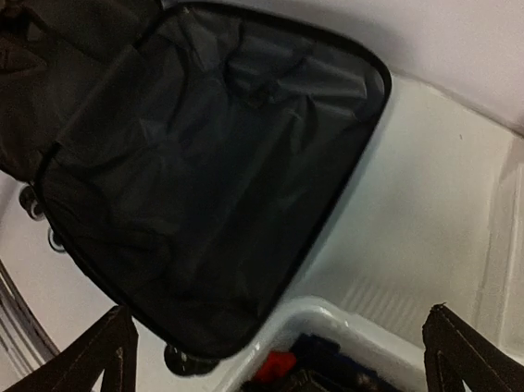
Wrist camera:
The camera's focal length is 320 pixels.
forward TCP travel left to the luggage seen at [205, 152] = 37 centimeters
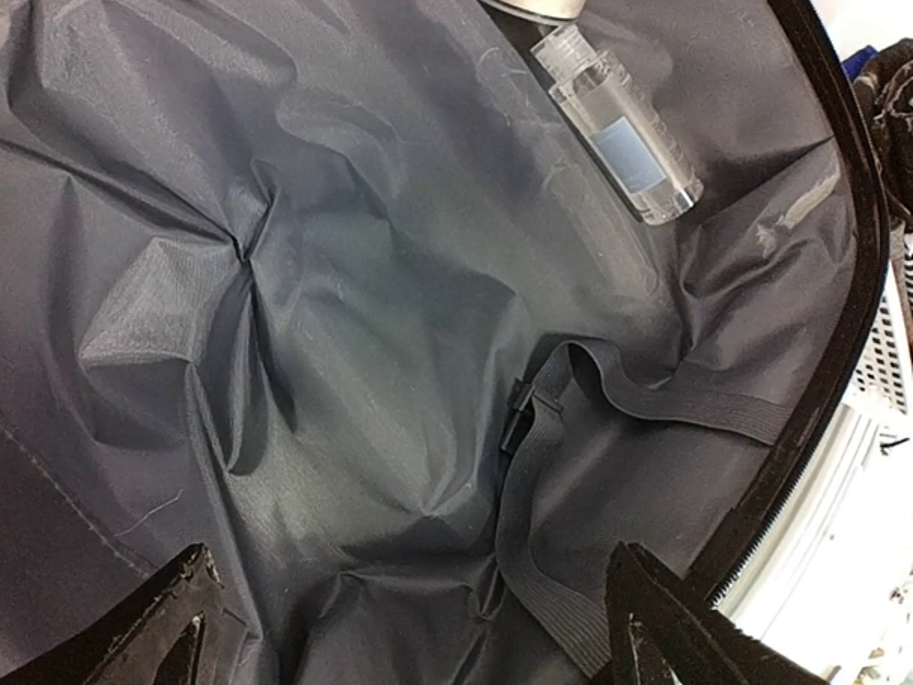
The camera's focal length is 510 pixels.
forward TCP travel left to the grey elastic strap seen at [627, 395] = 13 centimeters
